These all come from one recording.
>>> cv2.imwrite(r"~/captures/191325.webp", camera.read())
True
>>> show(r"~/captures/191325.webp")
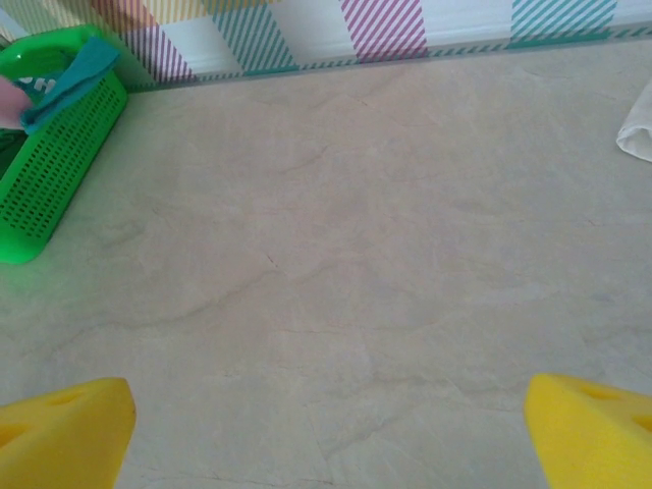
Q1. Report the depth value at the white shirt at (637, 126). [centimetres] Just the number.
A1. 30.3

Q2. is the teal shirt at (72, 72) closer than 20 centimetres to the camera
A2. No

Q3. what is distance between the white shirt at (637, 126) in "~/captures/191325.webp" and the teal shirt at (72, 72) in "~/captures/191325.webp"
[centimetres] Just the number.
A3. 61.3

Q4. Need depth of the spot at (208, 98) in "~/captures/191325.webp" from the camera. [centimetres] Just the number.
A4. 55.6

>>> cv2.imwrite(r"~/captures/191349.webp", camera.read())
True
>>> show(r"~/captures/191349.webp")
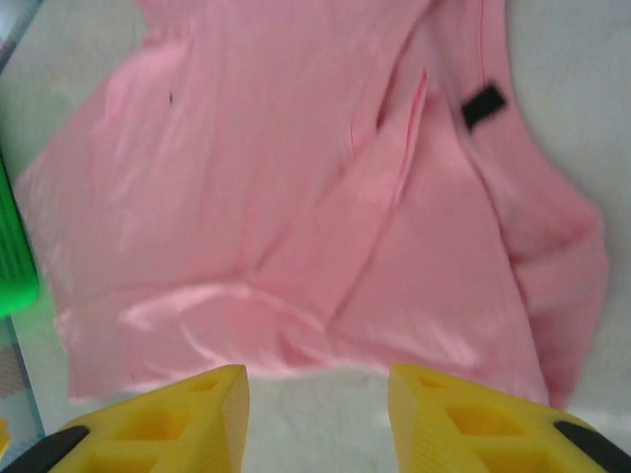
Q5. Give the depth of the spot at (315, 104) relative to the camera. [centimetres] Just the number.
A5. 25.7

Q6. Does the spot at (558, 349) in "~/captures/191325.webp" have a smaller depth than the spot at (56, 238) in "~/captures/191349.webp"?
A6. Yes

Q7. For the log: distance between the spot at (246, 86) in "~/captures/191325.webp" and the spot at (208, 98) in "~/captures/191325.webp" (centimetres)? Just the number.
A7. 6.2

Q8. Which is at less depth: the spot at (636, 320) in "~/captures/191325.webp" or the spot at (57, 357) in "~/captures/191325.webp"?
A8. spot at (636, 320) in "~/captures/191325.webp"

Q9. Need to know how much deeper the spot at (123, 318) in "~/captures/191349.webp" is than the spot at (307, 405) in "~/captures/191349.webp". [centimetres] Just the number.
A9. 13.9

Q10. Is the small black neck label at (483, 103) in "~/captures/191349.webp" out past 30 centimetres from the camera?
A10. No

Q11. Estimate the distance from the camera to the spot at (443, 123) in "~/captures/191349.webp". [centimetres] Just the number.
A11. 21.3

